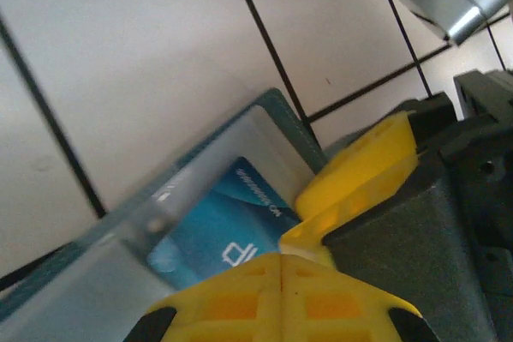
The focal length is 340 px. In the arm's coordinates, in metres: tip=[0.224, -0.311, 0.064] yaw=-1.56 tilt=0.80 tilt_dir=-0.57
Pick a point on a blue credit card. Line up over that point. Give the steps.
Blue credit card: at (236, 224)
Spot straight below the gripper: (222, 254)
Gap right in the image ≈ 0.006 m
Gap up in the image ≈ 0.011 m
Image right, in the arm's axes = (cos(yaw), sin(yaw)) = (cos(-1.56), sin(-1.56)) = (0.011, -1.000)
Image up, in the arm's axes = (-sin(yaw), cos(yaw)) = (1.000, 0.011)
Move = gap right × image right + gap up × image up = 0.006 × (0.011, -1.000) + 0.011 × (1.000, 0.011) = (0.011, -0.006) m
New position = tip + move = (0.224, -0.311) + (0.011, -0.006) = (0.235, -0.317) m
Distance to move = √(0.011² + (-0.006)²) = 0.013 m
Already lined up (within 0.02 m)? 0.013 < 0.02, so yes
